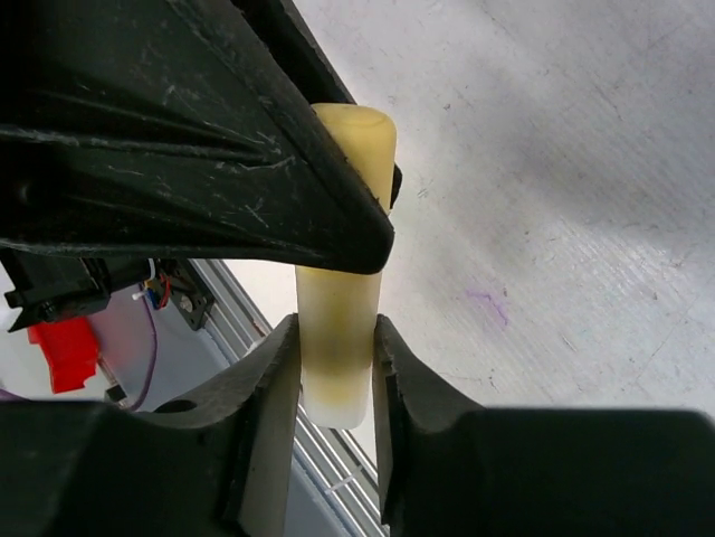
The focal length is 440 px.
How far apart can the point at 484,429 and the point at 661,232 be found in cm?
17.3

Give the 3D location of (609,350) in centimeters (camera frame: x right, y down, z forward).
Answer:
(11.4, 3.4, 19.6)

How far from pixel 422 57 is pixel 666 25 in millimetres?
95

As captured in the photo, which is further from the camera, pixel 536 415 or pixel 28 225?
pixel 28 225

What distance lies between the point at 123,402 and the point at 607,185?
88.3cm

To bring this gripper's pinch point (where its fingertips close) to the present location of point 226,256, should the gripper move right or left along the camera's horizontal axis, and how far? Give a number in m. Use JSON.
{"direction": "left", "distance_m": 0.022}

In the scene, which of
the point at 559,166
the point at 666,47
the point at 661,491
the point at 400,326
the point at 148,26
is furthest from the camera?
the point at 400,326

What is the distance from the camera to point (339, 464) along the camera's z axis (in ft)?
1.302

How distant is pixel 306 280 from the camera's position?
122 mm

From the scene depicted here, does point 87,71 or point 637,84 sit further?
point 637,84

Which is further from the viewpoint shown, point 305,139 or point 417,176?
point 417,176

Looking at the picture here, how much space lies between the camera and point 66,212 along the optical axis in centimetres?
8.7

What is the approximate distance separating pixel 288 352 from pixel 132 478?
0.070 metres

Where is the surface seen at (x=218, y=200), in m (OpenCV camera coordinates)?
(-0.028, -0.015, 0.088)

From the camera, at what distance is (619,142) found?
165 mm

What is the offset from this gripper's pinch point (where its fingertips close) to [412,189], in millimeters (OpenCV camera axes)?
(36, -62, 85)

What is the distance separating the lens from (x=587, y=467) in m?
0.032

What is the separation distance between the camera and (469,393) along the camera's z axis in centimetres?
26.0

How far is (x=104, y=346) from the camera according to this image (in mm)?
783

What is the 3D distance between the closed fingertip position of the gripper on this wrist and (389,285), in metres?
0.125

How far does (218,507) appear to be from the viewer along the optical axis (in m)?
0.063

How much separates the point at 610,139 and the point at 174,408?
0.175 m

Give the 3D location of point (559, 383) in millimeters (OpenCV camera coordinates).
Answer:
(101, 54, 219)

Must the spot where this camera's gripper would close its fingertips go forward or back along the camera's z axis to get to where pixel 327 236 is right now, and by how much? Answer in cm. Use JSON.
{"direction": "back", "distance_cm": 5.7}

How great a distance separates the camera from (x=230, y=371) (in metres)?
0.096

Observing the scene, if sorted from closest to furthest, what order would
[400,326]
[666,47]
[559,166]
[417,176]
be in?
[666,47] < [559,166] < [417,176] < [400,326]

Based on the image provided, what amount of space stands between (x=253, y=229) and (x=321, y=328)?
4.7 centimetres
